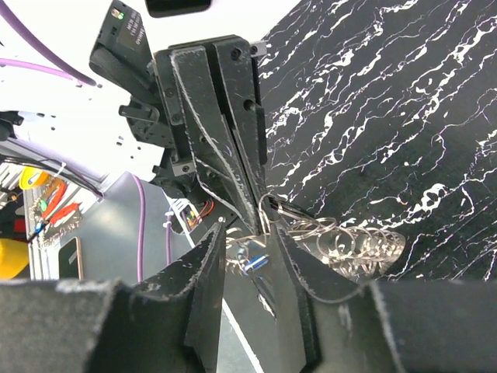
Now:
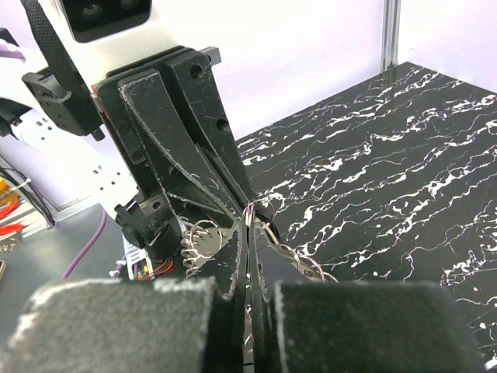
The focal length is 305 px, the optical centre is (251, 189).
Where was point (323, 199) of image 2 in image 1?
[340, 100]
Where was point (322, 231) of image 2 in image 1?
[346, 134]
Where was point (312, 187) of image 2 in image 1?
[327, 91]
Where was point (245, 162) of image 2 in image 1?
hidden
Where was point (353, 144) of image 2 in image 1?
[362, 28]
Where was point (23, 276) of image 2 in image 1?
[96, 244]
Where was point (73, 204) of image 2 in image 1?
[108, 174]
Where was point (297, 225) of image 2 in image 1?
[319, 136]
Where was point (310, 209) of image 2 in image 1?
[329, 115]
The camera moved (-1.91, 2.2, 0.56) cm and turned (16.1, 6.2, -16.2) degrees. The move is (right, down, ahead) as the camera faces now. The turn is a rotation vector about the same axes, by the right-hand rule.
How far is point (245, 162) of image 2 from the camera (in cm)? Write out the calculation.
In image 1: hidden, so can't triangulate
Depth by eye: about 71.5 cm
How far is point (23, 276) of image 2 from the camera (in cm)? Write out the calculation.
In image 1: (96, 244)
Lens distortion: small
With the camera's turn undone = (96, 244) rotated by (-16.1, -6.2, 16.2) degrees = (14, 286)
Shift in y = 286 - 276 = 10 px
Pixels from centre = 286 - 189 = 97 px
Depth = (focal length * move down - pixels from centre * move ahead) / shift = (305 * 2.2 - 97 * 0.56) / 10 = (671 - 54.32) / 10 = 616.68 / 10 = 61.7 cm
